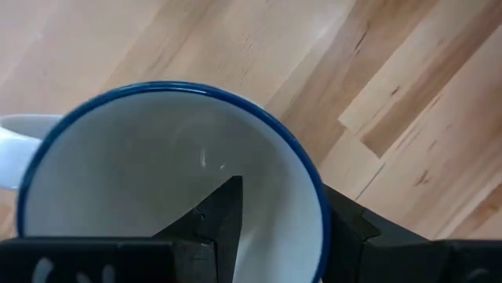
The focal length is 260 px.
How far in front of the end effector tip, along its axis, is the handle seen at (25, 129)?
Projected onto the approach axis, the distance from the fingertips to the handle seen at (25, 129) comes to 5.5 cm.

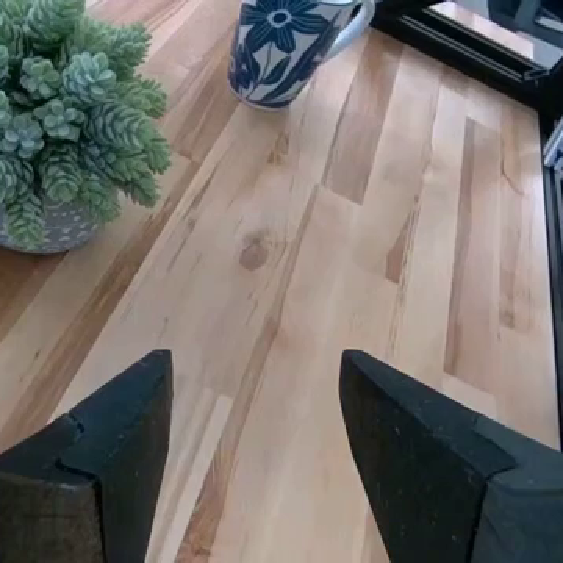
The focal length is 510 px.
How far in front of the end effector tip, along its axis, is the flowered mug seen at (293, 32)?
Projected onto the approach axis, the distance from the fingertips to the flowered mug seen at (293, 32) comes to 33.2 cm.

